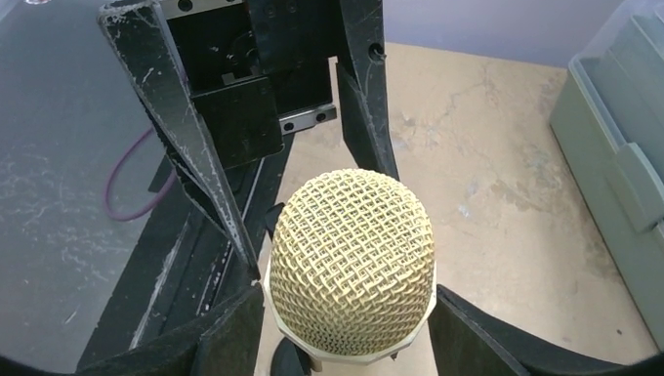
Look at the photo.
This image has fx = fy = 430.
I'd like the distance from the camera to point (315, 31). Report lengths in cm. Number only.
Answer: 20.6
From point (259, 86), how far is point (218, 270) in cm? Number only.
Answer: 34.6
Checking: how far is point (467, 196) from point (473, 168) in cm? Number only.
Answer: 5.1
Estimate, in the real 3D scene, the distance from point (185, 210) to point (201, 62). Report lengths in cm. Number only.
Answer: 37.4
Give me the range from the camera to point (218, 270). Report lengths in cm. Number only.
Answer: 51.1
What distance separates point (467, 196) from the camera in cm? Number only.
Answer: 57.2
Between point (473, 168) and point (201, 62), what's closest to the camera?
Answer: point (201, 62)
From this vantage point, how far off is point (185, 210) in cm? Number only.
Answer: 54.9
